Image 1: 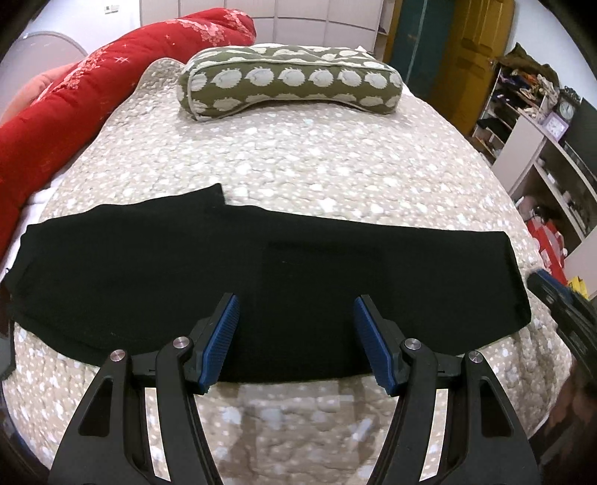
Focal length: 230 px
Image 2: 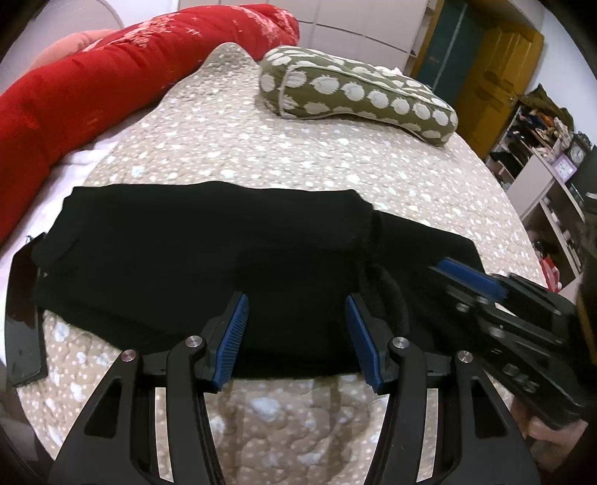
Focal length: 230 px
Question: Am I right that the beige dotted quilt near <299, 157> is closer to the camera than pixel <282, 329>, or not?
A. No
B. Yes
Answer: A. No

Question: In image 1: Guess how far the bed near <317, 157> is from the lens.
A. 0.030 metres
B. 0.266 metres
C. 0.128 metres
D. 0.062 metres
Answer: B. 0.266 metres

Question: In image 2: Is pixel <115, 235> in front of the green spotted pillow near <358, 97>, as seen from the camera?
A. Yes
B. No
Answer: A. Yes

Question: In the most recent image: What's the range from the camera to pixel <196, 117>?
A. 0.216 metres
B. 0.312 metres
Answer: B. 0.312 metres

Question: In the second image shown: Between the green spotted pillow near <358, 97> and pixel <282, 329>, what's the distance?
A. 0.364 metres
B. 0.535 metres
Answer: A. 0.364 metres

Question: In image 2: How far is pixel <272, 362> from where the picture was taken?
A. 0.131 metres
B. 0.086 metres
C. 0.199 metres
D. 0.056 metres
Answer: A. 0.131 metres

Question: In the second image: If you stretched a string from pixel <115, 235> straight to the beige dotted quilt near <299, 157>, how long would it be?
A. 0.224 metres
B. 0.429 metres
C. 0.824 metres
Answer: A. 0.224 metres

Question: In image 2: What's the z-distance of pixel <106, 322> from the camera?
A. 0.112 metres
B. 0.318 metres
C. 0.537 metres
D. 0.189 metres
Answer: A. 0.112 metres

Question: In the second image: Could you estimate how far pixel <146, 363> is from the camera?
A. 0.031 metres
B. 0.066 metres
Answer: B. 0.066 metres

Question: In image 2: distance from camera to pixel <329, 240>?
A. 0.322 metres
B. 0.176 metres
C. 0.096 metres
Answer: B. 0.176 metres

